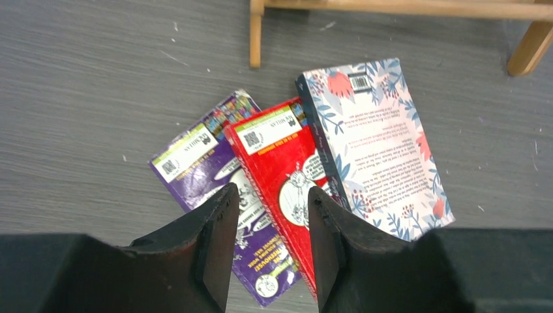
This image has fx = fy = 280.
1. A horizontal scan of the image sees the red book located at <269, 138> before the pale floral book located at <385, 182>. At which edge, right or left, does the scan finish?
[a] left
[b] right
b
2. Which way would a fan aimed from the pale floral book located at <385, 182> at the red book located at <269, 138> push the air, right or left as seen by the camera?
[a] right
[b] left
b
